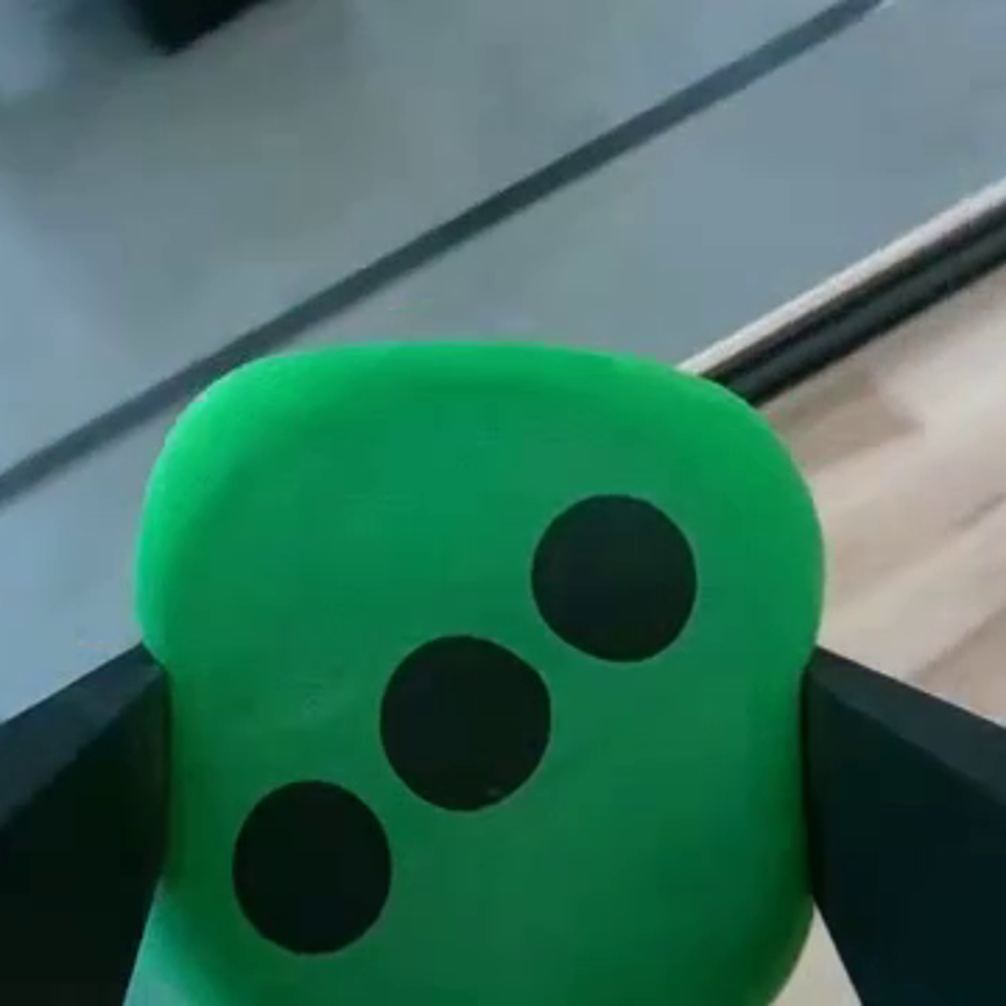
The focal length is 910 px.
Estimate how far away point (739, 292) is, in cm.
151.0
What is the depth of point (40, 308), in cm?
200.3
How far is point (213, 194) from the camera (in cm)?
205.3
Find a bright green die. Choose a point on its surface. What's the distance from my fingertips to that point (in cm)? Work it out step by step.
Where the fingertips would meet: at (480, 668), depth: about 11.0 cm
Bright green die: at (484, 554), depth: about 9.2 cm
Forward = object depth - fingertip depth = 9.2 - 11.0 = -1.8 cm
Right of the fingertips: about -0.1 cm
Down from the fingertips: about -1.5 cm
Straight-line distance = sqrt(forward^2 + right^2 + down^2) = sqrt((-1.8)^2 + (-0.1)^2 + (-1.5)^2) = 2.3 cm
